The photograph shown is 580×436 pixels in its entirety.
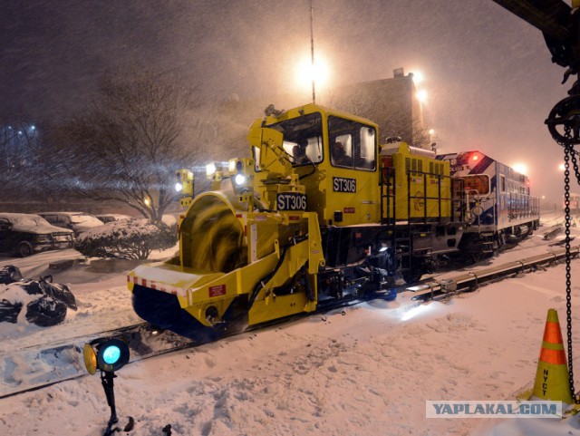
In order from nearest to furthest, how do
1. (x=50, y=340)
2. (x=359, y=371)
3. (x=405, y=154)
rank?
1. (x=359, y=371)
2. (x=50, y=340)
3. (x=405, y=154)

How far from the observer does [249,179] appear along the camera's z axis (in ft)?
18.3

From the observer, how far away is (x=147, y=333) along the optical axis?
5793mm

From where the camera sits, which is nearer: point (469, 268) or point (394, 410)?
point (394, 410)

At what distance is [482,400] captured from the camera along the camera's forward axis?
3.66 m

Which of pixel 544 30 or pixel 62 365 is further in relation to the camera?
pixel 62 365

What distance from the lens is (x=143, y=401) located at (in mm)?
3920

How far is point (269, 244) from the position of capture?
18.3 feet

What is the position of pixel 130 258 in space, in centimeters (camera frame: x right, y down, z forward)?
(-505, 129, 1180)

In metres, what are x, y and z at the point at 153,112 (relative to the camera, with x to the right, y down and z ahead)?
(-5.17, -3.98, 14.16)

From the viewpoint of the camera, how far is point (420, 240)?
9023 millimetres

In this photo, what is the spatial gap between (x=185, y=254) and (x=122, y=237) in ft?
19.4

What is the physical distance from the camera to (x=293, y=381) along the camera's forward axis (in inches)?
164

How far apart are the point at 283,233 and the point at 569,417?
13.0 ft

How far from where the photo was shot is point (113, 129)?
544 inches

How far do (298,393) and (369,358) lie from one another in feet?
4.08

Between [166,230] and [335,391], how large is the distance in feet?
31.1

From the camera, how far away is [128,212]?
36.7 metres

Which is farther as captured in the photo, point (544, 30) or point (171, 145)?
point (171, 145)

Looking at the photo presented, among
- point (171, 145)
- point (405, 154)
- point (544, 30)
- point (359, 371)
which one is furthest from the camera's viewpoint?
point (171, 145)

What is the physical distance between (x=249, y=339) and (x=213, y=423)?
211 cm

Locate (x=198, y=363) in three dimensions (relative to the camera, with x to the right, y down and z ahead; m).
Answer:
(-1.18, 1.86, 4.79)

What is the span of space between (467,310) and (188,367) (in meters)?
4.88
